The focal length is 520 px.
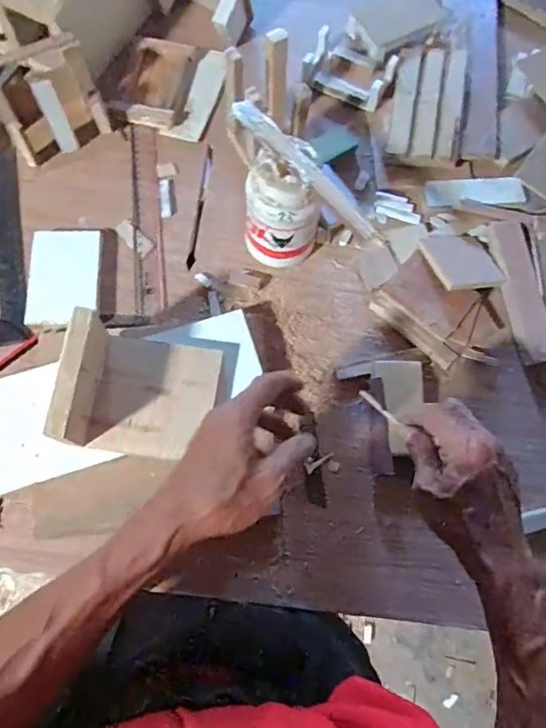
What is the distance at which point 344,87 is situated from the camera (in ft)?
2.23

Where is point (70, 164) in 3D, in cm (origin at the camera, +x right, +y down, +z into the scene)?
(-24.4, -24.0, 62.3)

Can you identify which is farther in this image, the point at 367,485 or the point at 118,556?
the point at 367,485

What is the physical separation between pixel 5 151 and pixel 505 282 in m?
0.61

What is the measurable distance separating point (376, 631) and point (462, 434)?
97.5cm

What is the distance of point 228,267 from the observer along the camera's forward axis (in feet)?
1.95

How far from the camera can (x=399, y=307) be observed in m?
0.57

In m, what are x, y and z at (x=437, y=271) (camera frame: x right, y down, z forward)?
(0.179, -0.101, 0.562)

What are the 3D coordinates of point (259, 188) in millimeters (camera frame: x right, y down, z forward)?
(-13, -171, 503)

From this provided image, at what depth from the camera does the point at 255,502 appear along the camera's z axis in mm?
337

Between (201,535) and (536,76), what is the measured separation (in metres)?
0.72

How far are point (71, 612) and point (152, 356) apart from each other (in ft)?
0.85

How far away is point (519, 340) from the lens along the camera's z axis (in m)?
0.58

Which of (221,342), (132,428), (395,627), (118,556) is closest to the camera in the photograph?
(118,556)

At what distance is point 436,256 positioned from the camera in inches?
22.56

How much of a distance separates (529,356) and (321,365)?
0.760 feet

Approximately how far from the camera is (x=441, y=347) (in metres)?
0.56

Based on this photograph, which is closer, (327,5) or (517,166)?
(517,166)

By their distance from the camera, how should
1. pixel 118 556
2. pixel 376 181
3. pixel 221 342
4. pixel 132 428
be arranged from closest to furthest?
pixel 118 556 → pixel 132 428 → pixel 221 342 → pixel 376 181

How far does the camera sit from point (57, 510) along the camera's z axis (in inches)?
19.03

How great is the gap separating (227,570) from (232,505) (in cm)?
18.8

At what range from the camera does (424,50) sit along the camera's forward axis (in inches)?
27.09

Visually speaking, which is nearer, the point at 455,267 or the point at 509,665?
the point at 509,665
